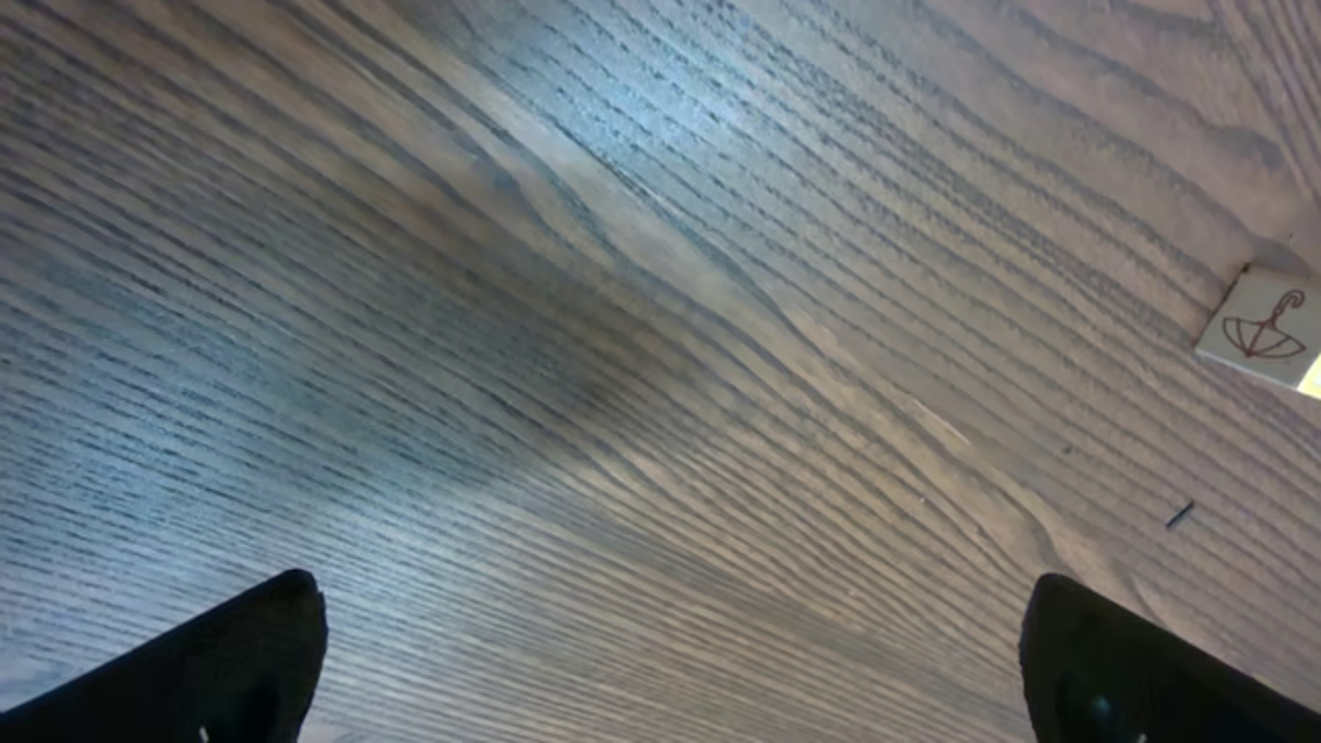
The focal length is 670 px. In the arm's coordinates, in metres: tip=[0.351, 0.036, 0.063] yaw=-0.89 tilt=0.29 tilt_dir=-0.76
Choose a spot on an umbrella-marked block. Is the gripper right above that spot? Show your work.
Umbrella-marked block: pixel (1264, 331)
Going straight down, the gripper lands at: (570, 393)
Offset right in the image ≈ 0.207 m
Offset up in the image ≈ 0.002 m
Image right, in the arm's axes = (cos(yaw), sin(yaw)) = (cos(-0.89), sin(-0.89)) = (0.629, -0.777)
Image up, in the arm's axes = (-sin(yaw), cos(yaw)) = (0.777, 0.629)
Move = offset right · image right + offset up · image up = 0.207 · (0.629, -0.777) + 0.002 · (0.777, 0.629) = (0.132, -0.160) m
Target = tip + move = (0.351, 0.036) + (0.132, -0.160) = (0.483, -0.124) m
Distance to move = √(0.132² + (-0.160)²) = 0.207 m
Lined up (within 0.02 m)? 0.207 ≥ 0.02, so no
